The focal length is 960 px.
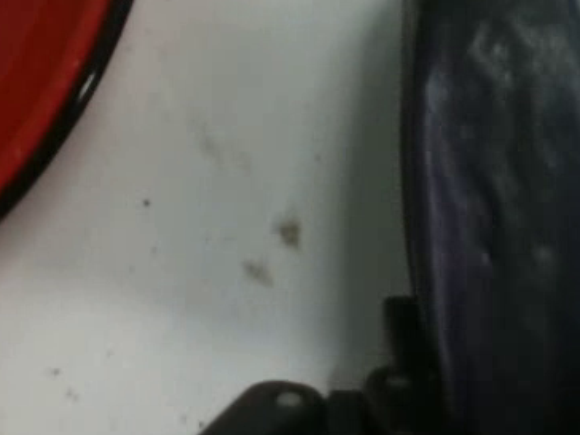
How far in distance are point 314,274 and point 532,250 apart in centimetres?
8.3

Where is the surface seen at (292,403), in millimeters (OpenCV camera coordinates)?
(0, 26, 134)

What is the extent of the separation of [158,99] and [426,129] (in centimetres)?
9.2

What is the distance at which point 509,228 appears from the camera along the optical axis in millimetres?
154

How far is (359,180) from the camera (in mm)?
228

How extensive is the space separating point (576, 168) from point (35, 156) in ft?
0.36

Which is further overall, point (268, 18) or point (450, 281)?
point (268, 18)

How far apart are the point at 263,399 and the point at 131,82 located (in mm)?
117

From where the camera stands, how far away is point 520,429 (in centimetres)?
15.0

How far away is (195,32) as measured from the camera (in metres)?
0.23

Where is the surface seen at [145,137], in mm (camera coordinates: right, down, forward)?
(-34, -19, 231)

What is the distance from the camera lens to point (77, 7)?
0.671ft

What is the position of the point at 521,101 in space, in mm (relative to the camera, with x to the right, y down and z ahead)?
(38, -19, 156)

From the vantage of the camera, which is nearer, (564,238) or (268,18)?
(564,238)

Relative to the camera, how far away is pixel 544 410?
0.493 ft

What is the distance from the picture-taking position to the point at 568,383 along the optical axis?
5.94 inches

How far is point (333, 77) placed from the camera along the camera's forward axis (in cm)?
22.9

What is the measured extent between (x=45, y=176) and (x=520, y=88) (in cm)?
12.3

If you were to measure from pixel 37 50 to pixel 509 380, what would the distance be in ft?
0.42

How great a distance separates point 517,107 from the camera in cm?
15.6

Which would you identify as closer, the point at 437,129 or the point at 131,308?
the point at 437,129
